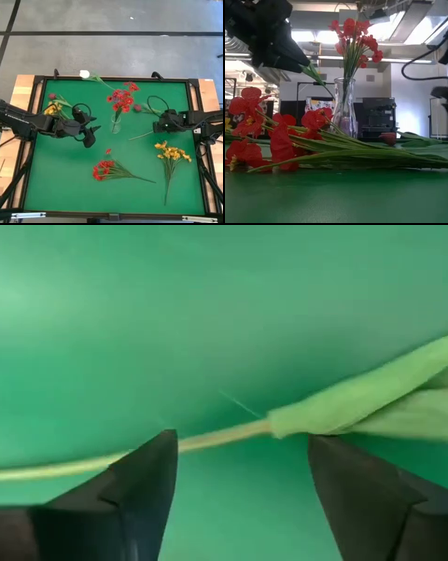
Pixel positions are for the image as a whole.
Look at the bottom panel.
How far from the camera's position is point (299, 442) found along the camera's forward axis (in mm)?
119

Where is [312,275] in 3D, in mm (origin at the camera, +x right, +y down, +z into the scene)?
(33, -44, 112)

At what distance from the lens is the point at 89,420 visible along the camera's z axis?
151 mm

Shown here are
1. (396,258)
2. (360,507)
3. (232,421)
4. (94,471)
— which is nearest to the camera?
(360,507)

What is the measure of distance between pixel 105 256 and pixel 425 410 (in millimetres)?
145

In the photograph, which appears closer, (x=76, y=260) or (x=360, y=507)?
(x=360, y=507)

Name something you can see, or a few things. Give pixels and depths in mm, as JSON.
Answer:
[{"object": "leaf", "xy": [340, 407], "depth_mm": 107}]

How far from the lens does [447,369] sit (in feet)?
0.32

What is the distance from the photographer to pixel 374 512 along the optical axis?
7.1 cm

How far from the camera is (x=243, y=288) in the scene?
12.0 centimetres

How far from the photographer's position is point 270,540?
12.8 cm

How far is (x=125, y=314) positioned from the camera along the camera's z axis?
0.454ft

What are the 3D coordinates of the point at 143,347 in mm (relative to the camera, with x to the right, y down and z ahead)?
(-37, -21, 137)

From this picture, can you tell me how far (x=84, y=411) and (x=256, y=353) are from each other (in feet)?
0.31

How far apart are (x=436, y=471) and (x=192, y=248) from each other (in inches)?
4.90

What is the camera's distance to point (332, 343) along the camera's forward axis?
11.2 cm

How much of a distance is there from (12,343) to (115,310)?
2.76 inches

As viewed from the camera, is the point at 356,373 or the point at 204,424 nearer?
the point at 356,373
